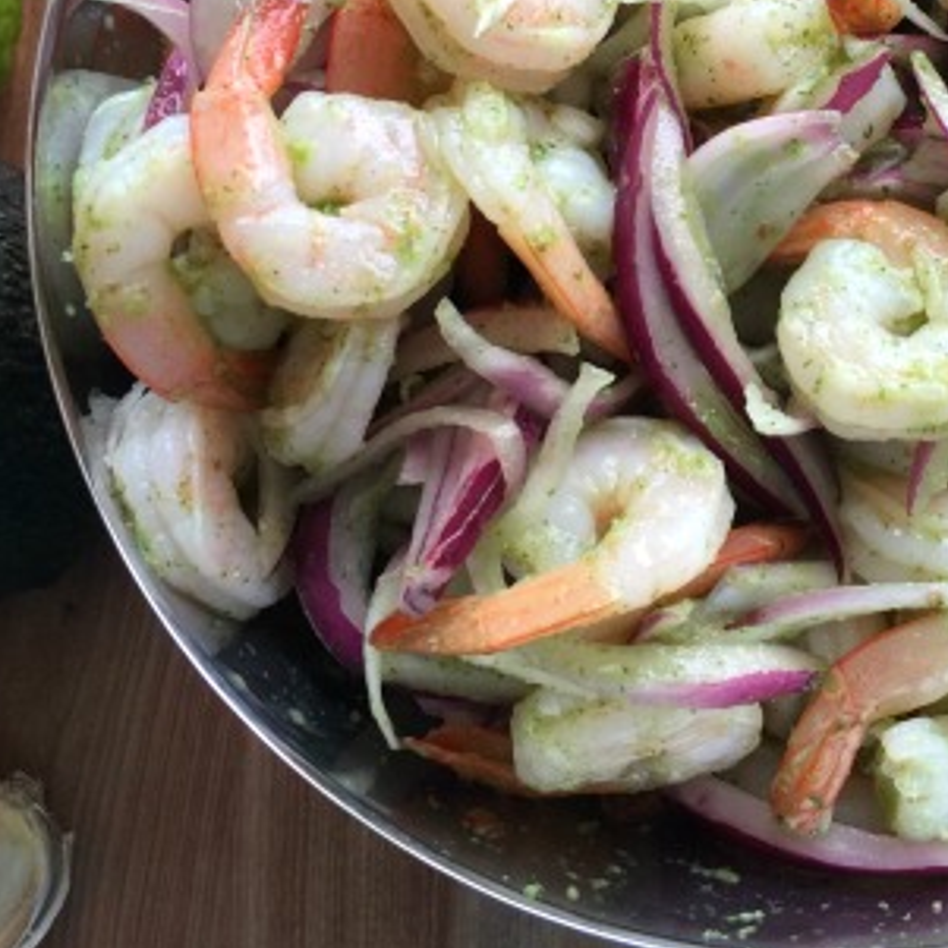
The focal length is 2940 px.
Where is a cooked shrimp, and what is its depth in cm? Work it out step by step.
Location: (625, 562)
Edges: (382, 647), (719, 461)
Size in the image = sqrt((719 - 382)**2 + (647 - 461)**2) = 385 px
Physical size ~ 5.9 cm
Distance = focal length * physical size / size in the image = 2940 * 5.9 / 385 = 45.1 cm
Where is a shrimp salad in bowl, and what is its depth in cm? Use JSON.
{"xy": [741, 228], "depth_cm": 47.5}
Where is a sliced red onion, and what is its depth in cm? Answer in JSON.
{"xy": [892, 851], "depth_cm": 47.4}
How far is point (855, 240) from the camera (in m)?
0.469
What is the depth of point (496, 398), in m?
0.464
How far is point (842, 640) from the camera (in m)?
0.474
